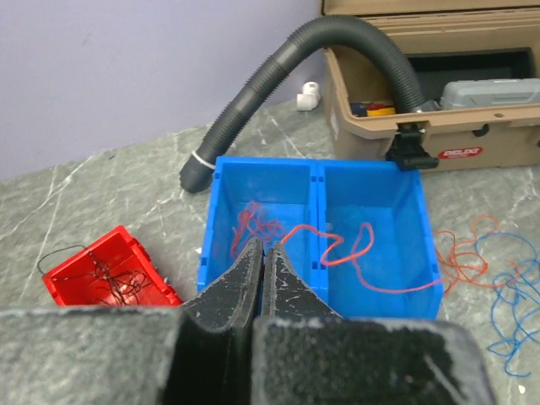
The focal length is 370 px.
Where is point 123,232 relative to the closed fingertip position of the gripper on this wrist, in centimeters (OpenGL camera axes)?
(-20.2, -2.3, -36.2)

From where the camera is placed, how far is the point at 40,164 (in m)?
0.691

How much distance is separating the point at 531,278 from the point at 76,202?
0.772 m

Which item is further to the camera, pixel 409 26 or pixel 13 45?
pixel 409 26

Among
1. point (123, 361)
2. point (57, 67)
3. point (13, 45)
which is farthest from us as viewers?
point (57, 67)

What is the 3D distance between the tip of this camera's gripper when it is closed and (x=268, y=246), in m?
0.439

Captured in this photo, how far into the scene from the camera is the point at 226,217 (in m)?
0.574

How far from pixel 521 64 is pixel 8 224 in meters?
0.974

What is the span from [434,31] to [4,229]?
0.820m

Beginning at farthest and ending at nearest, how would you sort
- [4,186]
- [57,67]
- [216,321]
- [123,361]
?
[4,186]
[57,67]
[216,321]
[123,361]

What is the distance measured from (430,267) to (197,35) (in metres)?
0.506

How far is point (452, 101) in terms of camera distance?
581 millimetres

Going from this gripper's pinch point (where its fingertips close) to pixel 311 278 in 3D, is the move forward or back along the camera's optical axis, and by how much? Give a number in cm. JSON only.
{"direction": "forward", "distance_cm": 30.2}

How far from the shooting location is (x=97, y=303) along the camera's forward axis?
1.745 ft

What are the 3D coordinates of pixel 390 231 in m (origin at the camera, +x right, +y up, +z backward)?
(0.202, -0.049, -0.604)

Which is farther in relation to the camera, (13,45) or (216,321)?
(13,45)

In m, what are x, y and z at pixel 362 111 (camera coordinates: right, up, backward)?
(0.187, 0.183, -0.730)

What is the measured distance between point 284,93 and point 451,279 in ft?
1.570

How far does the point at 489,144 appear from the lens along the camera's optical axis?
1.947ft

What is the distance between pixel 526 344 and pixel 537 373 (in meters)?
0.038

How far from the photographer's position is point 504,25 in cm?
63.5

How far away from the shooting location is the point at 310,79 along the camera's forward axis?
2.490ft

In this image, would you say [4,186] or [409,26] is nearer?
[409,26]

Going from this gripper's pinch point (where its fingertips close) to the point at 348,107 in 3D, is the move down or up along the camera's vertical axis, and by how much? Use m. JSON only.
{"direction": "up", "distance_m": 0.153}

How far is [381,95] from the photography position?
73.8 cm

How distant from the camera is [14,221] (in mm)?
634

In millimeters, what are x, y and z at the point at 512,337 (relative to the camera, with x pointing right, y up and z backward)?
(353, -195, -510)
